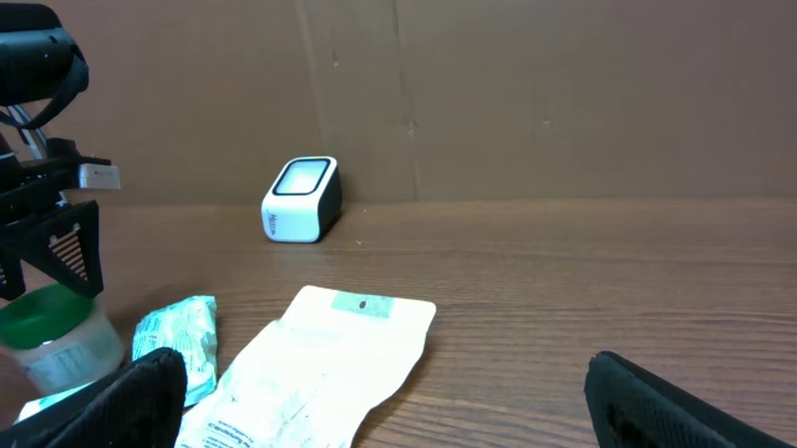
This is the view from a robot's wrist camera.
* **the jar L/R:** left
* **left/right shift for the white pouch located at (328, 361):** 55 millimetres to the left
* **the white pouch located at (328, 361) depth from viewpoint:** 327 millimetres
